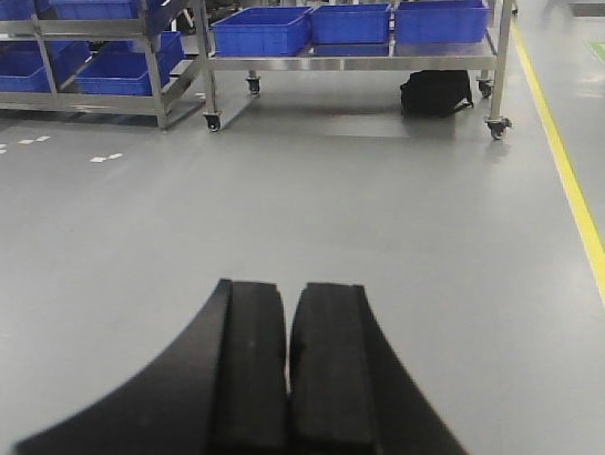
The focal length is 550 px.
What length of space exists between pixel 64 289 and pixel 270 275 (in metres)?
0.632

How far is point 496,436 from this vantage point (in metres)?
1.178

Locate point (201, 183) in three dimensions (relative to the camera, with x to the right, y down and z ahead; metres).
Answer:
(-0.420, -0.182, 2.255)

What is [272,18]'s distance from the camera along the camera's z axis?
2983 millimetres

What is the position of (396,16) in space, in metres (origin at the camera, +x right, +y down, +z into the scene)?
(0.462, -1.042, 2.691)

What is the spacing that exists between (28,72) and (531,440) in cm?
318.4

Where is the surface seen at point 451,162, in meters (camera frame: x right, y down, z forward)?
(0.627, -0.274, 2.335)

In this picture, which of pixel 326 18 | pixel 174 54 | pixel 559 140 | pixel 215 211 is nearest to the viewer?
pixel 215 211

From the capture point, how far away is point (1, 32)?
9.219 feet

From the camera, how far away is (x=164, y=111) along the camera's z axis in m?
2.806

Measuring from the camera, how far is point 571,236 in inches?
71.48

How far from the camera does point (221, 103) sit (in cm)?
318.3

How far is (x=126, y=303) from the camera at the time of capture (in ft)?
5.224

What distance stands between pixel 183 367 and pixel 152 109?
9.488 feet

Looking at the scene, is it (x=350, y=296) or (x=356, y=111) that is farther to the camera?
(x=356, y=111)

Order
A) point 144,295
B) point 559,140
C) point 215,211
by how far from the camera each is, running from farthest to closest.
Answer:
point 559,140 → point 215,211 → point 144,295

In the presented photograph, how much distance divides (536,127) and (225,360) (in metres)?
2.829

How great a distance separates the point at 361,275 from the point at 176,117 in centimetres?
178.4

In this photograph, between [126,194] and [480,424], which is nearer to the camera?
[480,424]

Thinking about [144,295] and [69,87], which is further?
[69,87]

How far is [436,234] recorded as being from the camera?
184.9 centimetres

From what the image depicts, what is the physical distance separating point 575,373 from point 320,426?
142.1 cm

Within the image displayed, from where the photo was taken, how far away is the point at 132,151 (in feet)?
8.522
